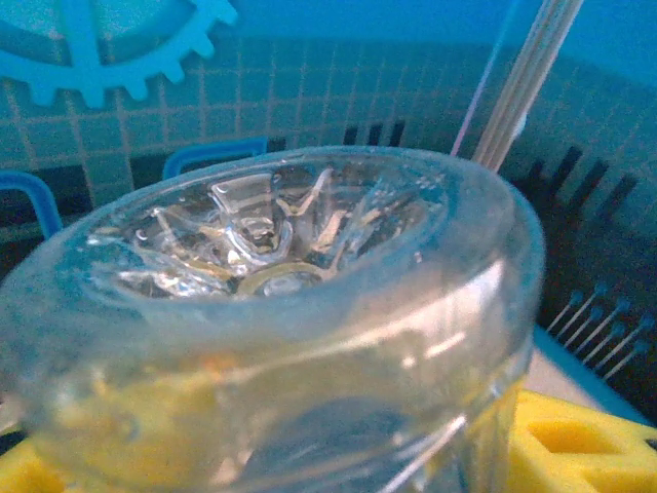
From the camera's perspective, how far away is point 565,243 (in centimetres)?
65.9

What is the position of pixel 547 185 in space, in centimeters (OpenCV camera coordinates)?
(36.3, -10.0, 65.8)

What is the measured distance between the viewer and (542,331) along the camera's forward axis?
0.727 meters

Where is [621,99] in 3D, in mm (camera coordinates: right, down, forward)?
(404, -202, 545)

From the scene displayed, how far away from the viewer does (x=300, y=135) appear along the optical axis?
481 millimetres

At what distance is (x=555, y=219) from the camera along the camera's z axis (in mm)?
661

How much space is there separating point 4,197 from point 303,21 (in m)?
0.318

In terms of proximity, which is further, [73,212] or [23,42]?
[73,212]

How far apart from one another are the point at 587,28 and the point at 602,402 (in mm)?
564

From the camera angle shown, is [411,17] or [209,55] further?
[411,17]

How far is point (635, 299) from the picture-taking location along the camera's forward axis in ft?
1.941

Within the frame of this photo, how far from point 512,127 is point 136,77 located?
0.580 meters

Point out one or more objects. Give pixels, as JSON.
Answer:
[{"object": "clear bottle", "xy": [277, 308]}]

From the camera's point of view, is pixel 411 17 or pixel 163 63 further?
pixel 411 17

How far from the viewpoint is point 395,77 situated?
19.97 inches

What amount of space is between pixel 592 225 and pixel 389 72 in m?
0.401

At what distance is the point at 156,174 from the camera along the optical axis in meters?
0.409

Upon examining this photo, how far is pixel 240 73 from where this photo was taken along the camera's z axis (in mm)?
393
